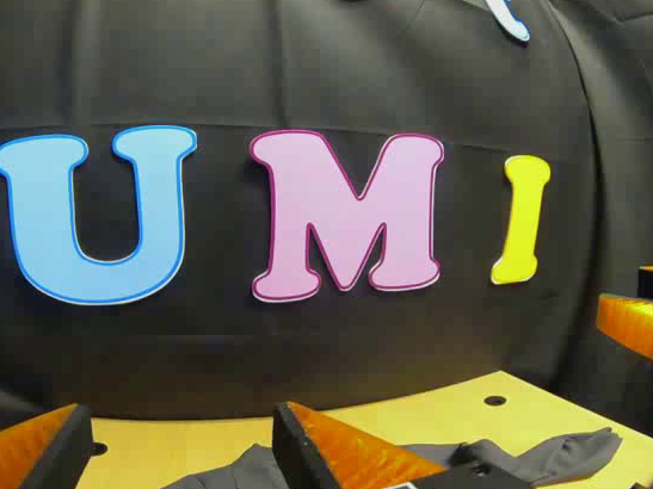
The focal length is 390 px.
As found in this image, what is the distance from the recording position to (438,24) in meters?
0.62

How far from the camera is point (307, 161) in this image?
1.891 ft

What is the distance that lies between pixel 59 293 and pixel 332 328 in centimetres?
45.7

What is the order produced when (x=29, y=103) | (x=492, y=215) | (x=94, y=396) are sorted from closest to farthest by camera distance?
(x=29, y=103) < (x=94, y=396) < (x=492, y=215)

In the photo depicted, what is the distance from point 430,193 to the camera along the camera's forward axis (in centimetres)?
65.1

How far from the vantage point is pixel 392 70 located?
23.79 inches

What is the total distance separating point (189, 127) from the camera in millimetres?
515

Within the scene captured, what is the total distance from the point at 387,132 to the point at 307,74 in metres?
0.17

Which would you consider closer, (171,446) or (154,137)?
(154,137)

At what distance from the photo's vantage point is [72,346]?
1.669ft

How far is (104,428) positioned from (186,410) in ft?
0.58

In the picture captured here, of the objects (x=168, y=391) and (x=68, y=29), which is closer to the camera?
(x=68, y=29)

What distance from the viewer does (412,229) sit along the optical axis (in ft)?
2.12

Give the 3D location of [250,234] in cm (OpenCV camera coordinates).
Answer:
(-11.6, -1.8, 57.5)

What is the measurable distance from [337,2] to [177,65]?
1.052ft

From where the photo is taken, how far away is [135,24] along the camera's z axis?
458mm

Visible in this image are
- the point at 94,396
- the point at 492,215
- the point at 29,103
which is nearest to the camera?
the point at 29,103

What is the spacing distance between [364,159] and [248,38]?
11.27 inches

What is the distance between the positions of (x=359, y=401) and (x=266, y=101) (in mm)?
647

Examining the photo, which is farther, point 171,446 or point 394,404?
point 394,404

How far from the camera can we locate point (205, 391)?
0.62 metres

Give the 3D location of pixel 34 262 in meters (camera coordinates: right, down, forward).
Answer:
(-0.434, 0.035, 0.451)

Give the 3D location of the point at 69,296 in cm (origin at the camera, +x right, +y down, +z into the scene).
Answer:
(-38.2, 9.5, 47.9)
